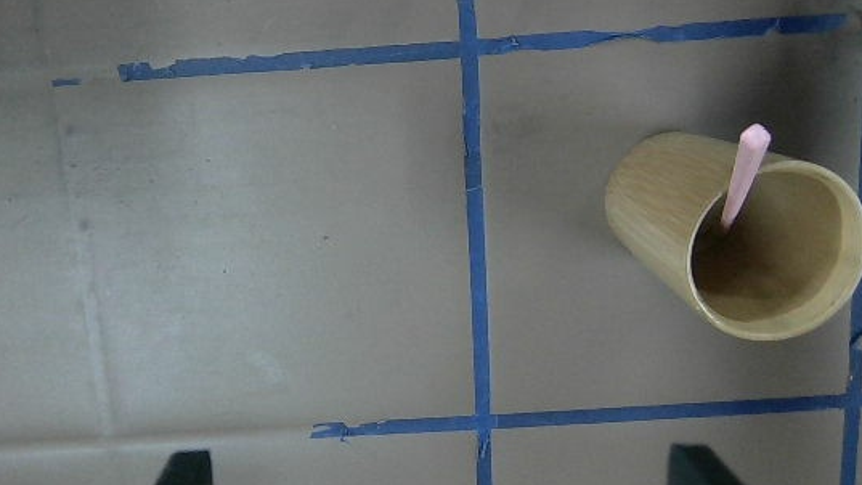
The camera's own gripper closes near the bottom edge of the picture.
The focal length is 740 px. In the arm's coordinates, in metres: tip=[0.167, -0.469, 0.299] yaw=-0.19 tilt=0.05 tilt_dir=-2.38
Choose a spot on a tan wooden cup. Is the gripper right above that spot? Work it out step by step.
Tan wooden cup: at (771, 280)
Where the gripper would land: (414, 226)
Gap right in the picture ≈ 0.179 m
Gap up in the picture ≈ -0.016 m
Picture right, in the arm's axes = (cos(yaw), sin(yaw)) = (cos(-0.19), sin(-0.19)) = (0.982, -0.189)
Picture up, in the arm's axes = (-sin(yaw), cos(yaw)) = (0.189, 0.982)
Move = gap right × picture right + gap up × picture up = 0.179 × (0.982, -0.189) + (-0.016) × (0.189, 0.982) = (0.173, -0.050) m
Goal = tip + move = (0.167, -0.469) + (0.173, -0.050) = (0.340, -0.519) m
Length of the move = √(0.173² + (-0.050)²) = 0.180 m
Lined up (within 0.02 m)? 0.180 ≥ 0.02, so no
